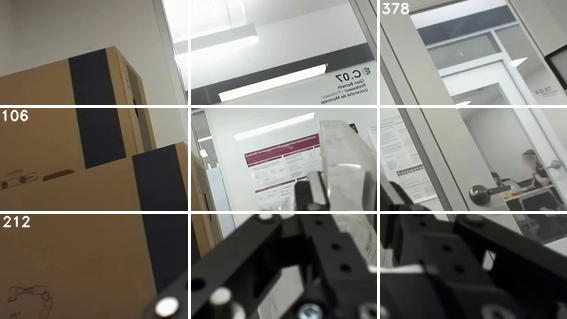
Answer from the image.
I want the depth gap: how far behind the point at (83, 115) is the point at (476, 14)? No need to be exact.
Roughly 1.4 m.
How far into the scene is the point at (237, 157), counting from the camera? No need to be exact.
Close to 2.3 m.
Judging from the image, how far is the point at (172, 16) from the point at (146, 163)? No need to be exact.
~1.9 m
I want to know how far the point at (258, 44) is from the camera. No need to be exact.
About 2.5 m from the camera.
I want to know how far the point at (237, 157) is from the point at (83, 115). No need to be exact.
They're about 1.1 m apart.
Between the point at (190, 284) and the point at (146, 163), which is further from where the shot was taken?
Looks like the point at (146, 163).
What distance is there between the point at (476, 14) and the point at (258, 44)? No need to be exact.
About 1.8 m, straight-line.
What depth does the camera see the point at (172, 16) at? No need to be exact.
2.4 m or so.
